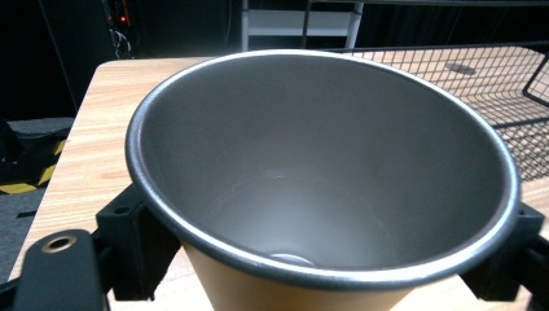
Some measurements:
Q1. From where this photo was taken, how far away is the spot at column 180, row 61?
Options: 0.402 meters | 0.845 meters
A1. 0.402 meters

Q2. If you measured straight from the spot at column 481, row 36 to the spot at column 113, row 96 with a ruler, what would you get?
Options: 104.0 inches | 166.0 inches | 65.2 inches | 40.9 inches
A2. 65.2 inches

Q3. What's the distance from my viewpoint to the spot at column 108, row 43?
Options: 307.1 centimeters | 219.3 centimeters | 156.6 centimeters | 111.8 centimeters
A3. 111.8 centimeters

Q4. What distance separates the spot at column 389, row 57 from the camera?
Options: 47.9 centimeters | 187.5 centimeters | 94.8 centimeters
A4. 47.9 centimeters

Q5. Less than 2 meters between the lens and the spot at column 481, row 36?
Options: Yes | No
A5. Yes

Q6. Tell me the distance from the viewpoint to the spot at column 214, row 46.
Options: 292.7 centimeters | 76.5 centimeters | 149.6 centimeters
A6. 149.6 centimeters

